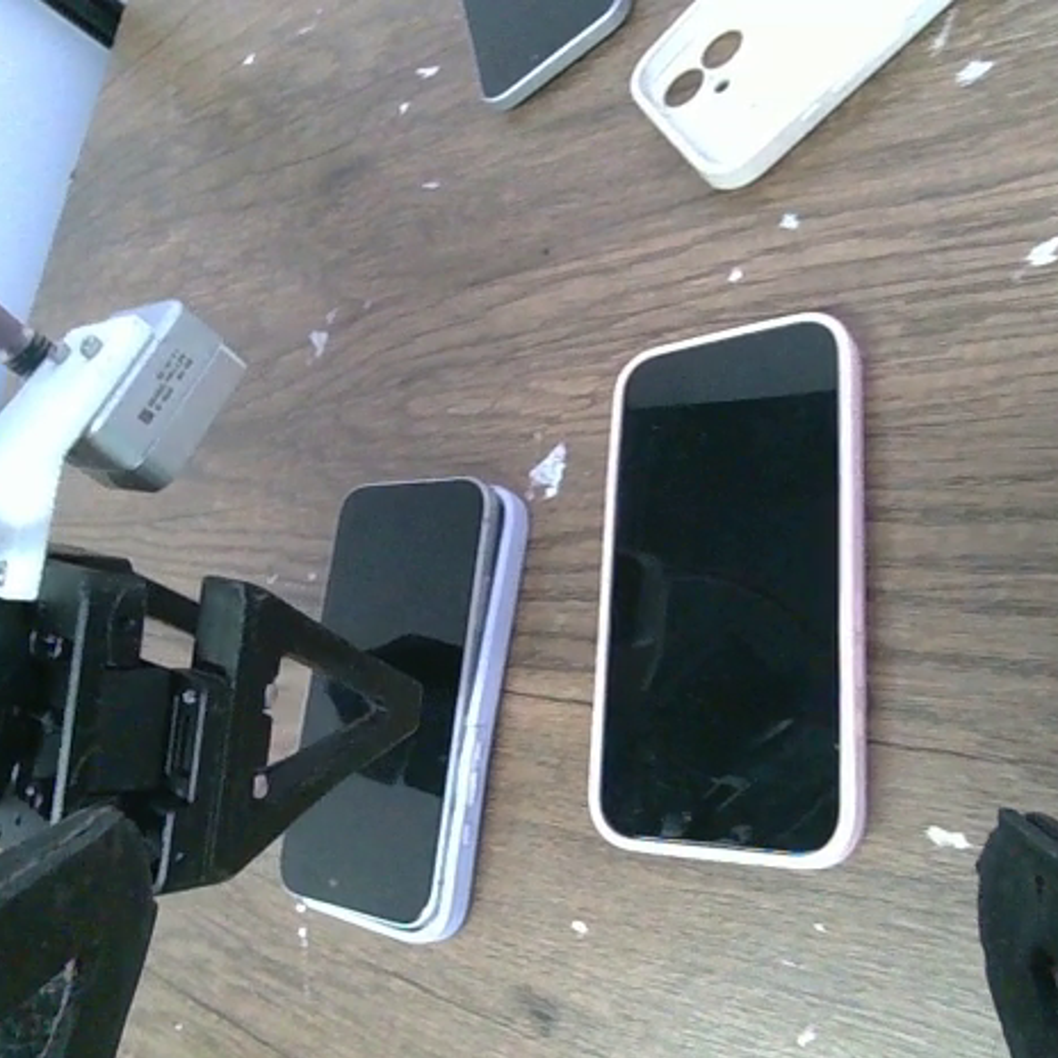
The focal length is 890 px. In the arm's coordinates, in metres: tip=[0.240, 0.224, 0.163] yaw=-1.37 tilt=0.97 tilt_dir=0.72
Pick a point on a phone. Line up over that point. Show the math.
Phone: at (728, 671)
Spot straight below the gripper: (934, 876)
Offset right in the image ≈ -0.042 m
Offset up in the image ≈ 0.053 m
Image right, in the arm's axes = (cos(yaw), sin(yaw)) = (cos(-1.37), sin(-1.37)) = (0.199, -0.980)
Image up, in the arm's axes = (-sin(yaw), cos(yaw)) = (0.980, 0.199)
Move = offset right × image right + offset up × image up = -0.042 × (0.199, -0.980) + 0.053 × (0.980, 0.199) = (0.044, 0.052) m
New position = tip + move = (0.240, 0.224) + (0.044, 0.052) = (0.284, 0.276) m
Distance to move = √(0.044² + 0.052²) = 0.068 m
Already lined up (within 0.02 m)? 0.068 ≥ 0.02, so no
